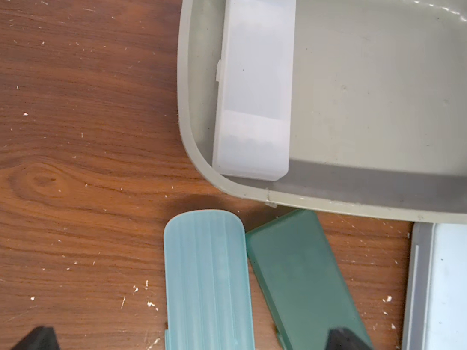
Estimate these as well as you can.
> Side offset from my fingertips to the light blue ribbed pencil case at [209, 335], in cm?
1.6 cm right
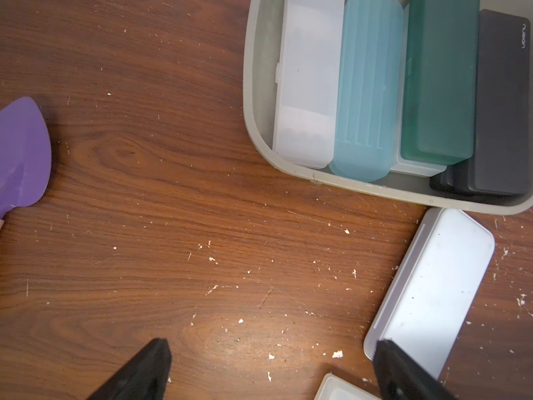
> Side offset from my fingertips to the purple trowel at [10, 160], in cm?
26.7 cm left
